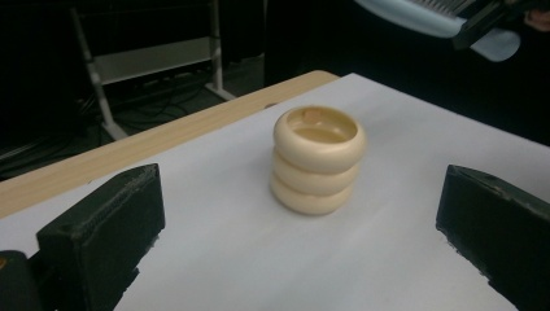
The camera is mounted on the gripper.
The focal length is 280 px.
<question>Does point [524, 227] or point [257, 83] sit farther from the camera? Reply in plain English.</question>
<answer>Of the pair point [524, 227] and point [257, 83], the one farther out is point [257, 83].</answer>
<question>What distance separates point [378, 231] from the camera? Reply in plain English.</question>
<answer>Relative to the camera, point [378, 231] sits at a depth of 0.319 meters.</answer>
<question>What's the distance from my viewpoint to point [238, 105]? Reply in plain English.</question>
<answer>In this image, the depth of point [238, 105] is roughly 0.567 meters.</answer>
<question>Camera distance of point [524, 167]? Reply in plain English.</question>
<answer>Relative to the camera, point [524, 167] sits at a depth of 0.437 meters.</answer>
<question>Tell me how far into the scene point [231, 207] sits, measured from the camera. Reply in plain English.</question>
<answer>Measured from the camera, point [231, 207] is 0.331 meters away.</answer>
<question>What's the camera depth reading for point [286, 126]? Reply in plain English.</question>
<answer>In this image, the depth of point [286, 126] is roughly 0.295 meters.</answer>
<question>In the actual world, point [286, 126] is how far from point [257, 83]? Reply in plain English.</question>
<answer>A string stretched from point [286, 126] to point [257, 83] would measure 1.890 meters.</answer>
